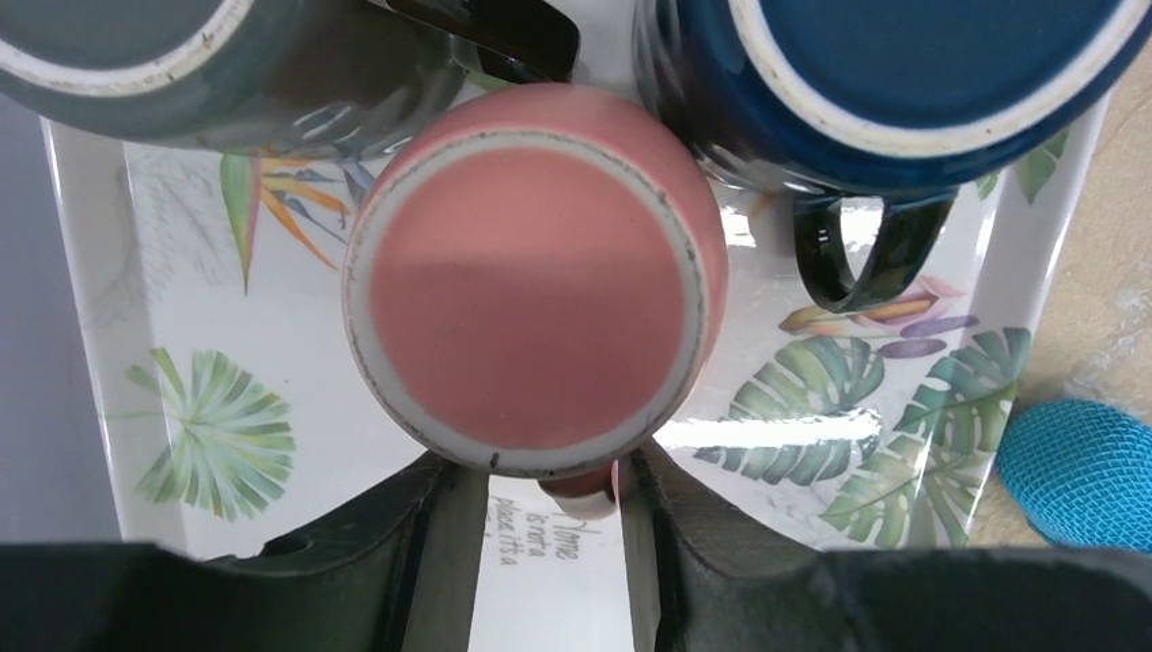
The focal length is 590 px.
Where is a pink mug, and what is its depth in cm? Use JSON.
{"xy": [530, 285], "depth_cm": 8.6}
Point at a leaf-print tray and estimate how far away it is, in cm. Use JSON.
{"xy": [204, 353], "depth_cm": 20.9}
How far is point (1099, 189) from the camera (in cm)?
18.3
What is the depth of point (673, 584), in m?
0.064
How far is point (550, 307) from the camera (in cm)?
8.7
